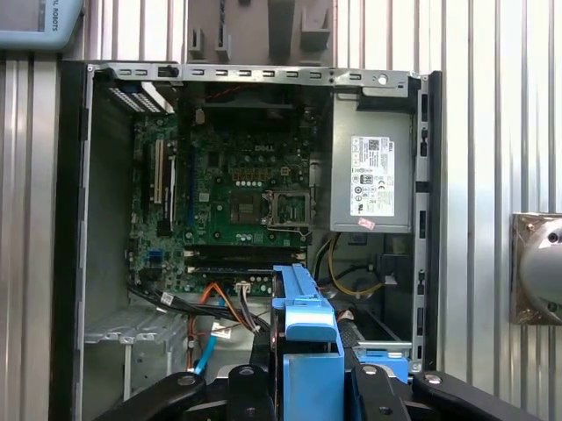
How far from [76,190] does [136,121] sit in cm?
18.9

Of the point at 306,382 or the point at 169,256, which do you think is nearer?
the point at 306,382

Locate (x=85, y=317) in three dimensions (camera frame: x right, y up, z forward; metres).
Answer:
(-0.185, -0.099, 0.331)

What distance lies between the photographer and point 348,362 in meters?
0.13

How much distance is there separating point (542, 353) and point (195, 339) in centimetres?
49.4

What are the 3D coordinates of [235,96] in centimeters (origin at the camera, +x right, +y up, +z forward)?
(-4.2, 11.5, 33.6)

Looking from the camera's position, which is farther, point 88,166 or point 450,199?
point 450,199

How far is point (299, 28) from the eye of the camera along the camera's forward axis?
49.2cm

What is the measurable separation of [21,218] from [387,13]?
23.98 inches

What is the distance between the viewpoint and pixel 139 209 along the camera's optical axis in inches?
18.68

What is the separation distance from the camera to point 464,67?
0.51 metres

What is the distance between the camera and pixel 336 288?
0.45m

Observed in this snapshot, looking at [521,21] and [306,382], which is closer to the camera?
[306,382]

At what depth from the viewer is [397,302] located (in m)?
0.39

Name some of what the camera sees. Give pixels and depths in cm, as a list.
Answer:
- board (238, 194): 47.6 cm

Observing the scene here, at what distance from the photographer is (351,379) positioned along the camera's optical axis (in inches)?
4.58

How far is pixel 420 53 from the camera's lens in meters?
0.51

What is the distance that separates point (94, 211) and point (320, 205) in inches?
9.68
